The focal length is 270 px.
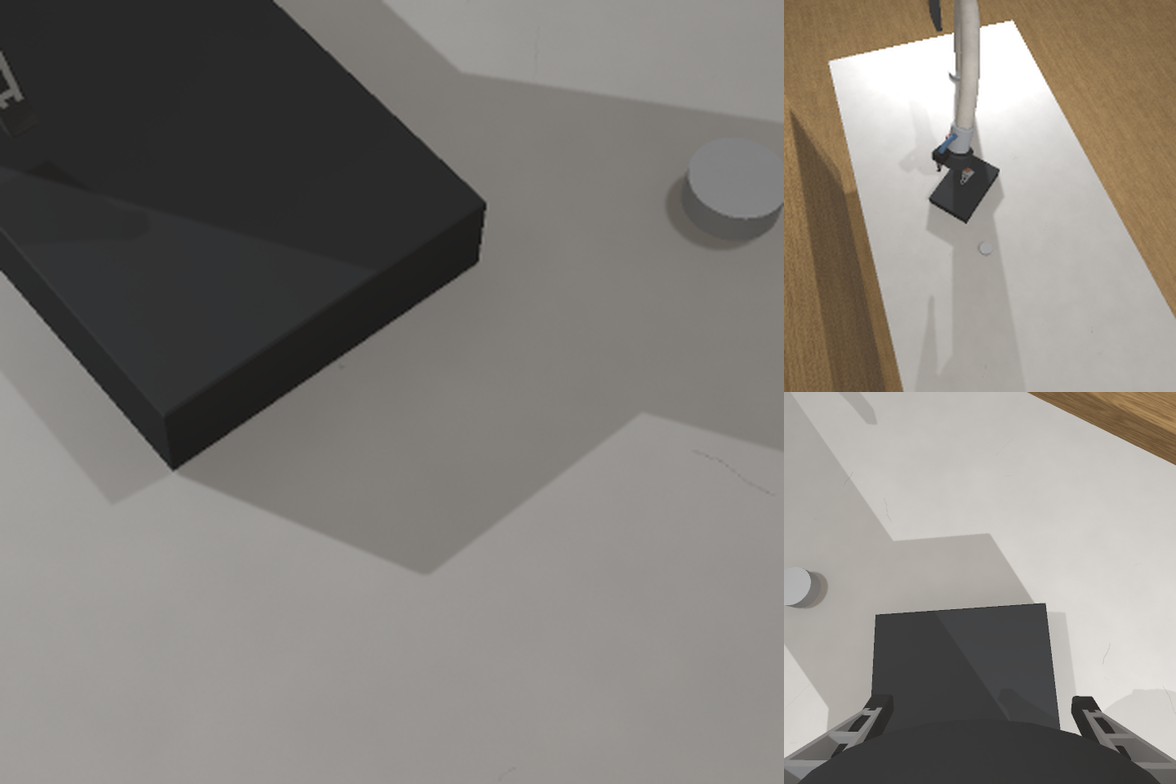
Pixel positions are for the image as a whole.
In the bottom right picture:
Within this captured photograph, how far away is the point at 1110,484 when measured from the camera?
0.824 ft

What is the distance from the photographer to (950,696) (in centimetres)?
18.2

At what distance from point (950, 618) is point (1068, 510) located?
150 mm

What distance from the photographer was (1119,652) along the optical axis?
212 millimetres

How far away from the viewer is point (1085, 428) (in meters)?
0.27

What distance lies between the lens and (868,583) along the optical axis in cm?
24.7

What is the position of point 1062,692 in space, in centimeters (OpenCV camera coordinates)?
(6.5, 8.2, 20.8)

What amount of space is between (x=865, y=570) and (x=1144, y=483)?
0.27m

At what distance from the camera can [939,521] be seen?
257 millimetres

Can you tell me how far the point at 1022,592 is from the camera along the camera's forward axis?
0.761 ft

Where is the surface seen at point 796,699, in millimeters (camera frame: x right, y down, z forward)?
(-151, 92, 226)

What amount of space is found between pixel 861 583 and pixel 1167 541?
0.907ft

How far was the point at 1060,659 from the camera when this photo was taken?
21.5 centimetres

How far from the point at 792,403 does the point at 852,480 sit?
136 millimetres

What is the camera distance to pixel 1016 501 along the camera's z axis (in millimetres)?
255

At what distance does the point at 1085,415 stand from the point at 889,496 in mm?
430

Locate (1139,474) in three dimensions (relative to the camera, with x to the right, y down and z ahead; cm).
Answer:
(15.1, -10.7, 25.1)
